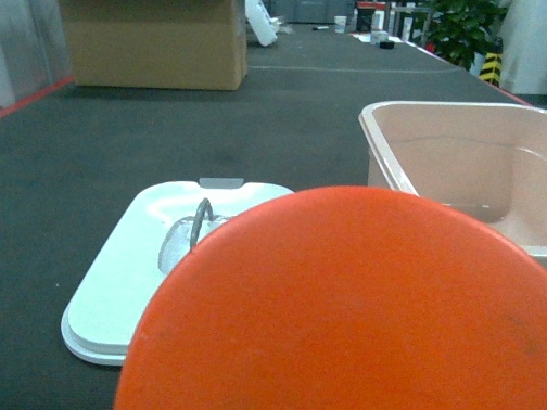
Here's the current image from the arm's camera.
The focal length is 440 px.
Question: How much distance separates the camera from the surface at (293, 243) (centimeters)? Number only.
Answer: 7.5

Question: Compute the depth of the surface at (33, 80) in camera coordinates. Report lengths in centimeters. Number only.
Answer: 120.6

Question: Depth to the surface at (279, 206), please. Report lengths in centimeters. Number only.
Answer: 8.0

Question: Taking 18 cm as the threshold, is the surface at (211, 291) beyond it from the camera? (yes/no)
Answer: No.

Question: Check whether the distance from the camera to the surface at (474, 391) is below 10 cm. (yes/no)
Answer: Yes.

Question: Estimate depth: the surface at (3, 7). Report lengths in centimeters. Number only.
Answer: 109.6

